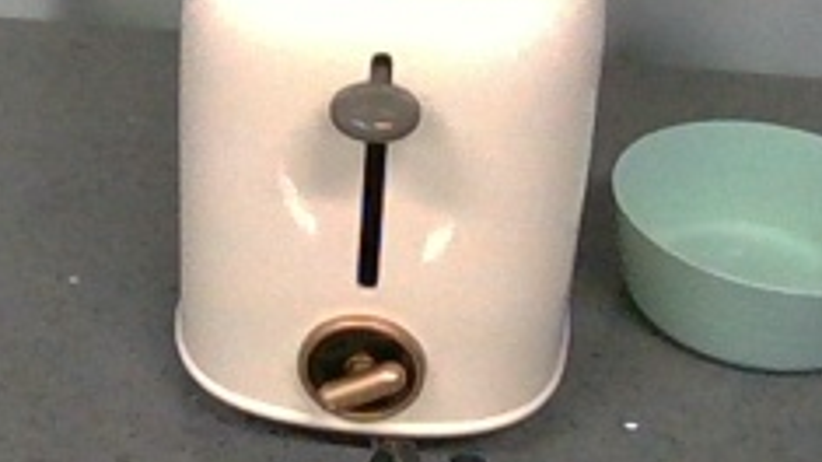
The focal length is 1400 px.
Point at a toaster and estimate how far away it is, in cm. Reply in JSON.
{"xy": [390, 89], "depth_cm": 37.0}
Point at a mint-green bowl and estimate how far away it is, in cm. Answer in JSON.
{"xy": [778, 246], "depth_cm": 57.5}
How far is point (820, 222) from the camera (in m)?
0.570
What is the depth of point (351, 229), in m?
0.408
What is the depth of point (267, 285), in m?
0.426
